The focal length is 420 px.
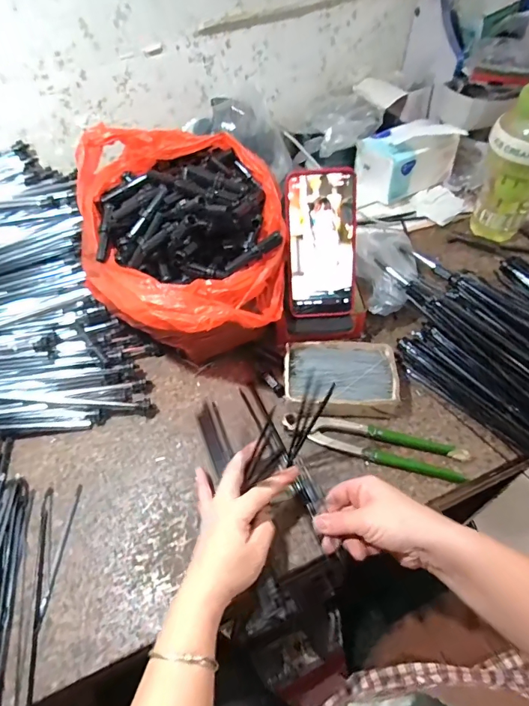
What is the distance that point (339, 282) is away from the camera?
50.1 cm

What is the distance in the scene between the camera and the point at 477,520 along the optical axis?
1170 millimetres

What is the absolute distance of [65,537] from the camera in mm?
431

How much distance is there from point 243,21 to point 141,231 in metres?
0.392

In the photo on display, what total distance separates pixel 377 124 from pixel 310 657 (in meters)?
1.142

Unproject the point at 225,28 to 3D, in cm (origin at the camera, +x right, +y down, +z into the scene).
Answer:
(-5.9, -49.0, 63.3)

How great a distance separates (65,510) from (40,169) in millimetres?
511

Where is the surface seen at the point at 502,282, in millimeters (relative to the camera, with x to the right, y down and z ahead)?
(349, -103, 614)

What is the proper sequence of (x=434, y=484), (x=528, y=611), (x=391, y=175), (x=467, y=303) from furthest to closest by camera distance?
(x=391, y=175)
(x=467, y=303)
(x=434, y=484)
(x=528, y=611)

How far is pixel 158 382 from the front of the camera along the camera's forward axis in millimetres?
541

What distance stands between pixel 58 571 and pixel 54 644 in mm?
61

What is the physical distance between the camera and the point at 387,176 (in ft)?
2.204

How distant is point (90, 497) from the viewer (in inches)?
17.93

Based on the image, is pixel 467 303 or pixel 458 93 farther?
pixel 458 93

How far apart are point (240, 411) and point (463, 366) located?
0.902ft

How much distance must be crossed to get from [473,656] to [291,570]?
22.9 cm

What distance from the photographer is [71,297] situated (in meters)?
0.572

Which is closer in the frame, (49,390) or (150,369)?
(49,390)

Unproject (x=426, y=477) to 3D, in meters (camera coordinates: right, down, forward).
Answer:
(0.174, 0.133, 0.448)

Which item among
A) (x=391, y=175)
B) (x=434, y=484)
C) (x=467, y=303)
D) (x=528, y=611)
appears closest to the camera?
(x=528, y=611)

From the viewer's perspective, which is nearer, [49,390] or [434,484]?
[434,484]

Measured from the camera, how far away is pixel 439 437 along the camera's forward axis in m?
0.479

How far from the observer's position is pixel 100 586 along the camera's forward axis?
404 millimetres
